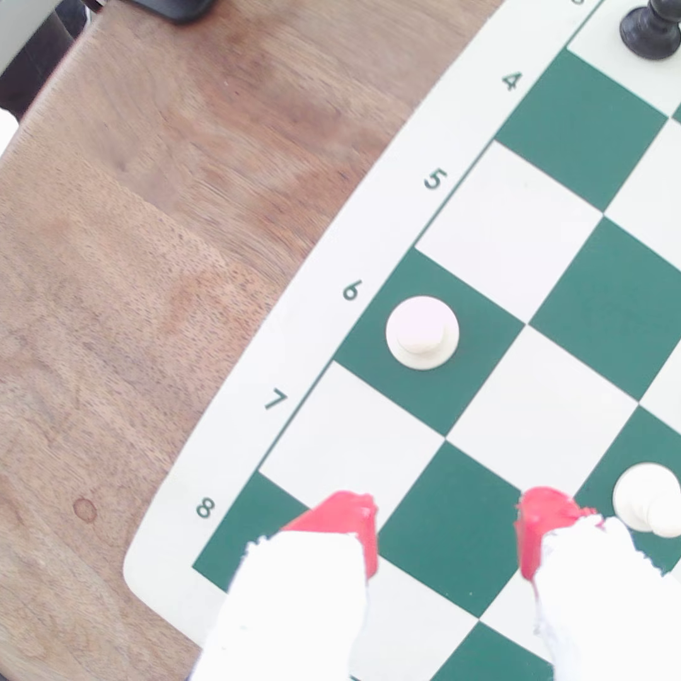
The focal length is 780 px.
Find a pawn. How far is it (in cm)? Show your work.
Pixel: (422, 331)
Opposite edges: (413, 296), (431, 369)
Size in the image = √((431 − 413)² + (369 − 296)²) = 75 px
True size ≈ 2.0 cm
Distance = focal length × true size ÷ size in the image = 780 × 2.0 ÷ 75 = 20.8 cm
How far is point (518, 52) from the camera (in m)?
0.209
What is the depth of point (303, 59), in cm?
21.1
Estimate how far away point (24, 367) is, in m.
0.210
